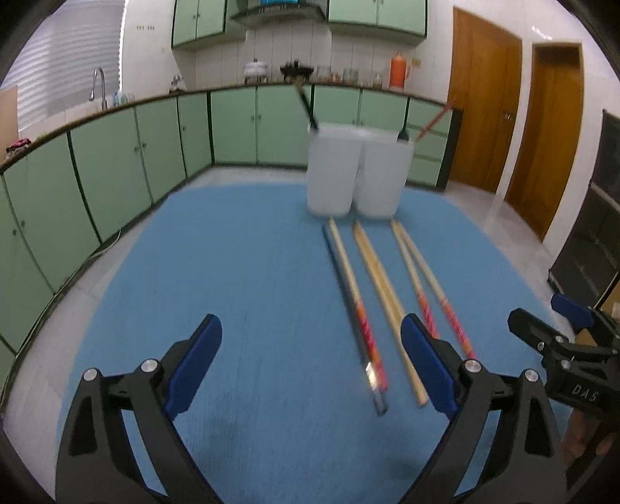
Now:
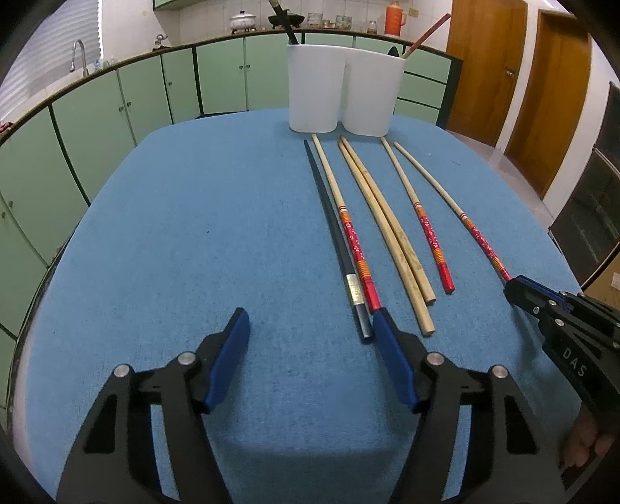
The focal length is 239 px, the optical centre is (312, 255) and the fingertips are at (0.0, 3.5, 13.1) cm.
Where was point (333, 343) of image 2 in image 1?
[350, 417]
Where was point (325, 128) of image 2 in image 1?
[340, 211]
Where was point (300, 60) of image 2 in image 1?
[321, 149]
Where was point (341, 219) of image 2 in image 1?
[357, 313]
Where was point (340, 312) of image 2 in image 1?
[359, 392]
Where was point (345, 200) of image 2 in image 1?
[360, 292]
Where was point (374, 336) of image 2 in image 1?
[387, 409]
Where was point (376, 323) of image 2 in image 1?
[388, 399]
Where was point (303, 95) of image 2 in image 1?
[323, 181]
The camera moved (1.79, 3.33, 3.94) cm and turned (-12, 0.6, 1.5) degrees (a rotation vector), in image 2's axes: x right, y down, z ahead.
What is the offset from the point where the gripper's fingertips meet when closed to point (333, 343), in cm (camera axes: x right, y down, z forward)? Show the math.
Match in image 1: (350, 417)
Lens distortion: too large to triangulate
Depth by eye ≈ 11.7 cm
Right of the camera ≈ 1.1 cm
Down from the camera ≈ 4.6 cm
From the fingertips = (right, down, depth) - fingertips = (1.1, 4.6, 11.7) - (0.0, 3.5, 13.1) = (1.1, 1.1, -1.4) cm
Is that point where the fingertips would close? yes
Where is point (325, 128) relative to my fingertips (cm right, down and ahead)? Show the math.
Match in image 1: (340, 211)
Lens distortion: too large to triangulate
Depth by eye ≈ 28.5 cm
Right of the camera ≈ 1.7 cm
Down from the camera ≈ -16.8 cm
From the fingertips = (right, down, depth) - fingertips = (1.7, -16.8, 28.5) - (0.0, 3.5, 13.1) = (1.7, -20.3, 15.4) cm
Is that point where the fingertips would close? no
